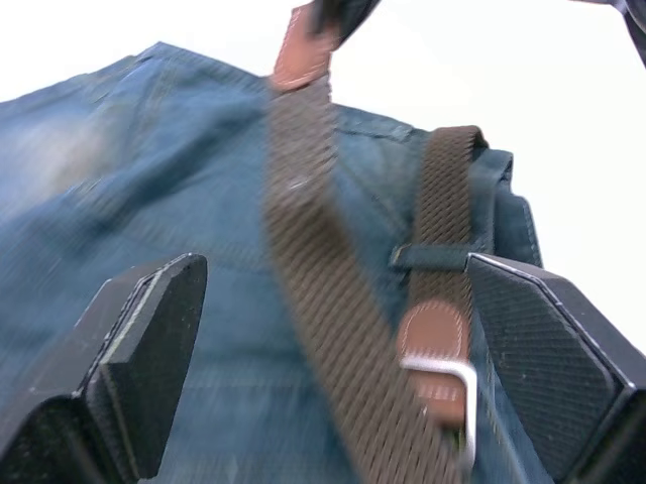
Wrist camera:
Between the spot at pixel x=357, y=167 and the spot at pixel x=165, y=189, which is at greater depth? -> The spot at pixel x=357, y=167
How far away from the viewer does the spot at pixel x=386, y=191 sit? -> 8.7 inches
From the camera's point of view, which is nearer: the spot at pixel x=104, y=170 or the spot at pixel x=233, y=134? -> The spot at pixel x=104, y=170
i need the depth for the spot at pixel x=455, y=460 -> 4.9 inches
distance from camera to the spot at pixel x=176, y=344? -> 3.0 inches
